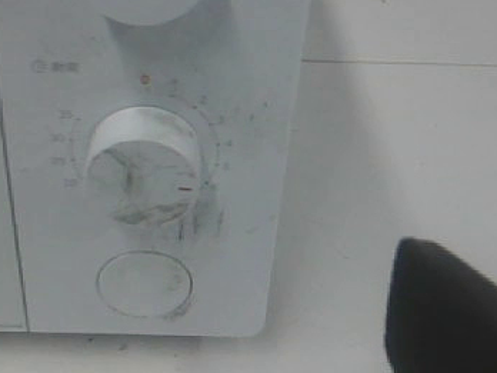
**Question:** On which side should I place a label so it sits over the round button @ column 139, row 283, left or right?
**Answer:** left

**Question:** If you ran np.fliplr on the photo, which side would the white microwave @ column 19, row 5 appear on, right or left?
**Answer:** right

